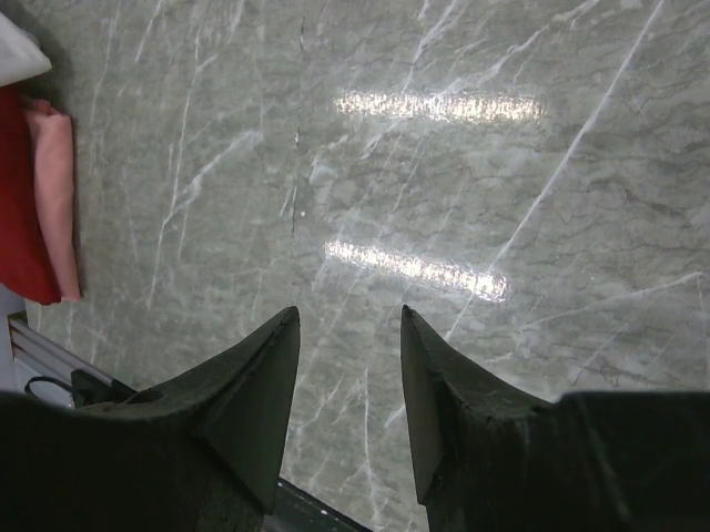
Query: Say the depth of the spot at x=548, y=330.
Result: 25.5 centimetres.
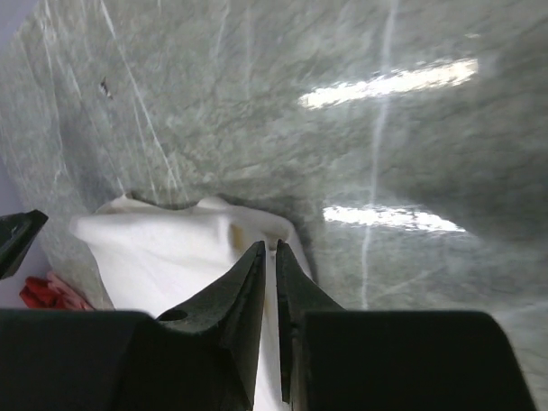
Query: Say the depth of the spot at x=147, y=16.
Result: 22.3 centimetres.
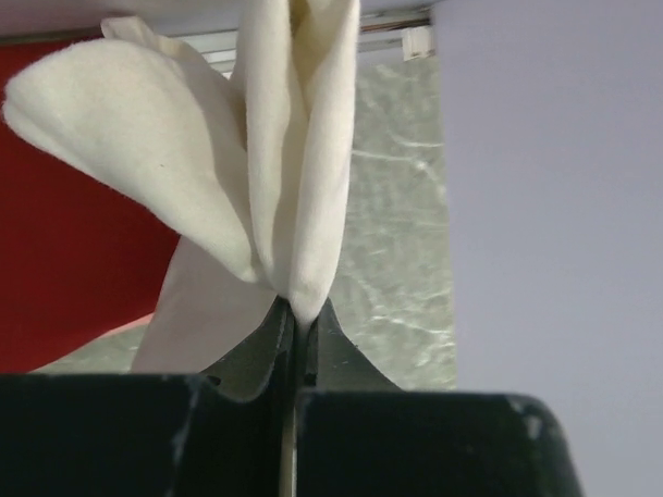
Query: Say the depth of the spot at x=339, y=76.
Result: 12.4 centimetres.
